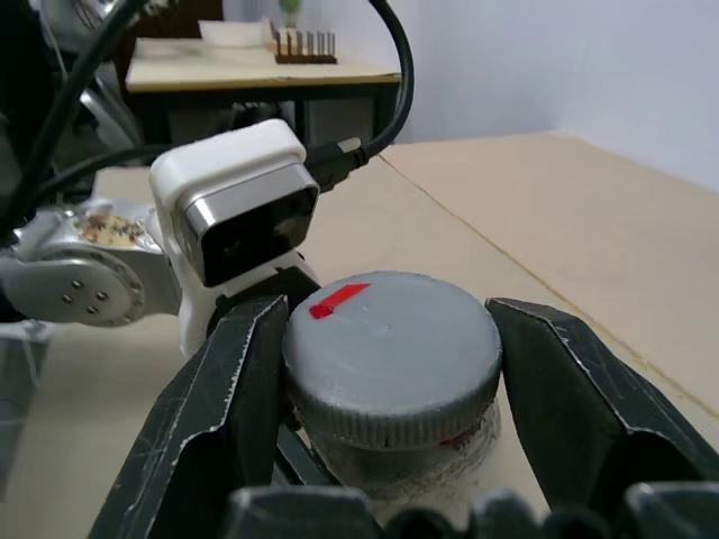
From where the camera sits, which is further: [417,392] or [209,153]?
[209,153]

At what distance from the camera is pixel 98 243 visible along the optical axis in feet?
0.695

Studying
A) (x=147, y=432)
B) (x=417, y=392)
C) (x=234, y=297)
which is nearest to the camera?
(x=147, y=432)

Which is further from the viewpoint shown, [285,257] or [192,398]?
[285,257]

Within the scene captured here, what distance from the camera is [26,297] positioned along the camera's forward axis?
0.216 m

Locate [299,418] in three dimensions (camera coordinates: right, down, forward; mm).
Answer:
(-12, 32, 96)

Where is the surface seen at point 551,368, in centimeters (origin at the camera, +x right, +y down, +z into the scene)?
(3.4, 1.7, 7.5)

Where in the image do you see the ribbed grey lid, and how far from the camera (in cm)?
[393, 349], 9.1 cm

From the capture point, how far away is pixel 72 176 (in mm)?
180

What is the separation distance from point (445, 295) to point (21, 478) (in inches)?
9.77

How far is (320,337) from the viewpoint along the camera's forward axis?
0.095 m

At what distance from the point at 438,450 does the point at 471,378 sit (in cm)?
1.5

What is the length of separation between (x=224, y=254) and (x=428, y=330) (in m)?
0.073

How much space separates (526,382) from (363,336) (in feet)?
0.110

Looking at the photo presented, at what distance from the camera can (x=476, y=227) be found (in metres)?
0.492

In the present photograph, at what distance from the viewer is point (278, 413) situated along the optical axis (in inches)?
3.51

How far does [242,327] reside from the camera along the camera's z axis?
8.1 cm

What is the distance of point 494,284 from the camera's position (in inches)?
15.64
